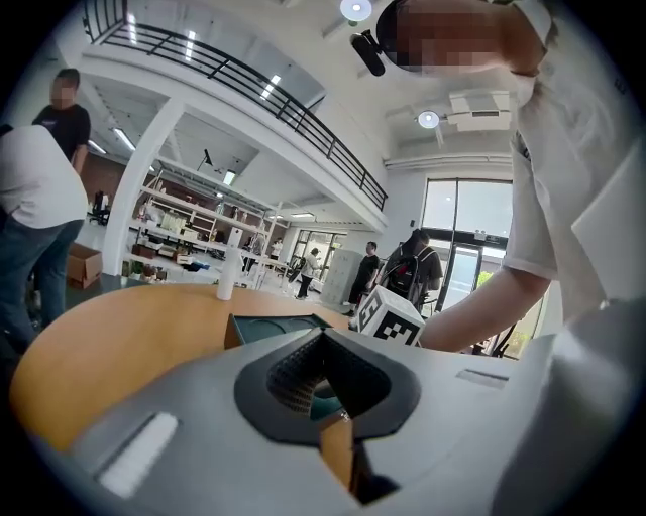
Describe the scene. A gripper's camera looks across a round wooden table in a large, bright indoor space with a railed upper level. A dark tray, a white bottle-like object and a cube with black-and-white markers are on or near the table. Several people stand around the room, and one person is close by on the right.
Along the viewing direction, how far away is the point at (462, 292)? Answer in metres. Depth: 2.92 metres.
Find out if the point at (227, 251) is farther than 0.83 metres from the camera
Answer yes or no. No
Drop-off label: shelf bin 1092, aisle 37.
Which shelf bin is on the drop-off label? Bin 1092
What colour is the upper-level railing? The railing is black.
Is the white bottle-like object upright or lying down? Upright
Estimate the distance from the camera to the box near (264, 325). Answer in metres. Somewhere near 0.30 metres.
